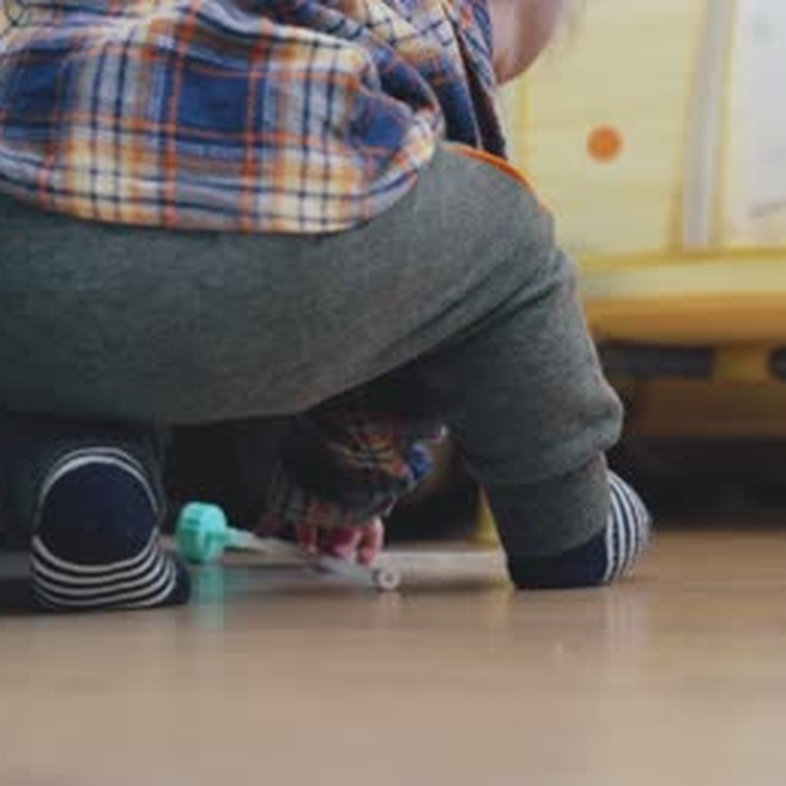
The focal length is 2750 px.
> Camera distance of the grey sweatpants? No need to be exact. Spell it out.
One hundred six centimetres.
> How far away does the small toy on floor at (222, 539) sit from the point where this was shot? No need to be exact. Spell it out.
One hundred thirty-three centimetres.
